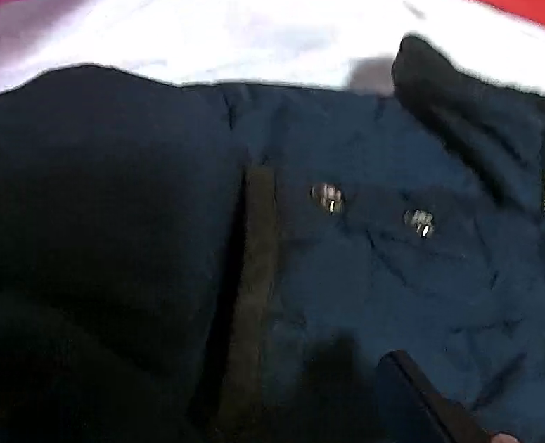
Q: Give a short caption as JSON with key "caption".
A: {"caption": "A dark navy garment with shiny metal fasteners lying on a white surface"}
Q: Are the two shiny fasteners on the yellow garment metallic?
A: Yes, but the garment is dark navy.
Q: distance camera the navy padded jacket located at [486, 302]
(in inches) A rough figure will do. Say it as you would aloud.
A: seven inches
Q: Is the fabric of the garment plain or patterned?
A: Plain, with a brownish strip
